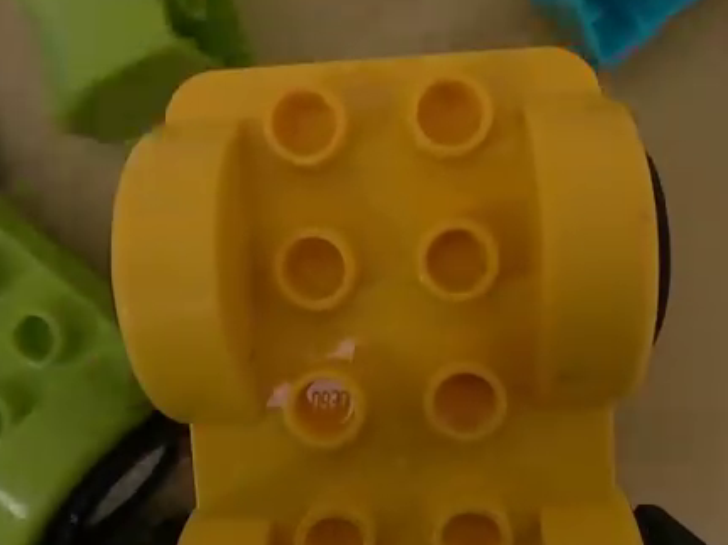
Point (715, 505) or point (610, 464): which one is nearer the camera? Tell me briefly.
In the depth comparison of point (715, 505) and point (610, 464), the closer one is point (610, 464).

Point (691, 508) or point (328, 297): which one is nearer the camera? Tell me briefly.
In the depth comparison of point (691, 508) and point (328, 297), the closer one is point (328, 297).

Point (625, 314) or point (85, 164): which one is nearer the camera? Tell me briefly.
In the depth comparison of point (625, 314) and point (85, 164), the closer one is point (625, 314).

